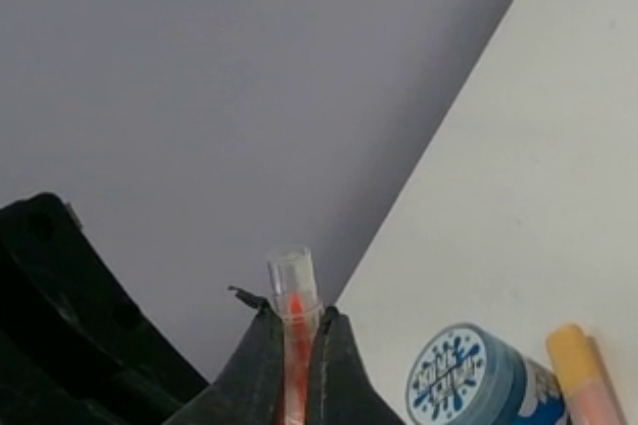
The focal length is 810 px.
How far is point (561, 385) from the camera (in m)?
0.442
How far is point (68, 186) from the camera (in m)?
0.654
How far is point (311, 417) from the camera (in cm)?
9.5
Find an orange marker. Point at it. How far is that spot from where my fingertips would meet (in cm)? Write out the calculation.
Where the fingertips would meet: at (303, 336), depth ≈ 14.9 cm
Orange marker: at (594, 403), depth ≈ 41.9 cm
Forward = object depth - fingertip depth = 41.9 - 14.9 = 27.0 cm
Right of the fingertips ≈ 14.1 cm
Down from the fingertips ≈ 7.0 cm
Distance = √(forward² + right² + down²) = √(27.0² + 14.1² + 7.0²) = 31.3 cm
